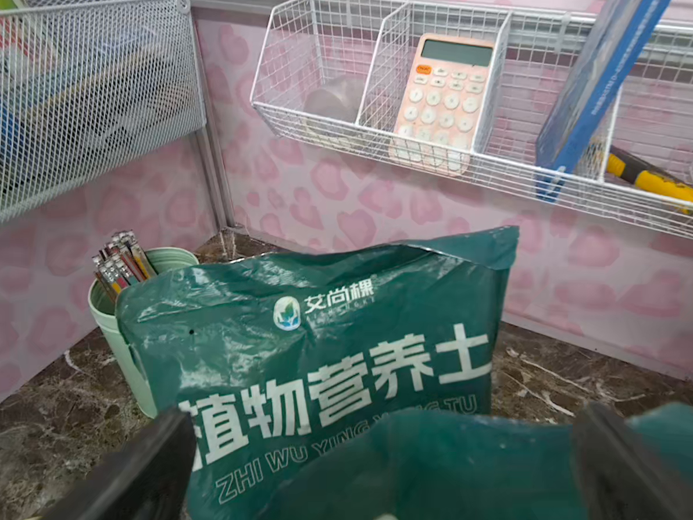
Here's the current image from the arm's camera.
Is the partly cropped green bag at (457, 484) within a radius of 2.6 cm around the gripper fingertips?
No.

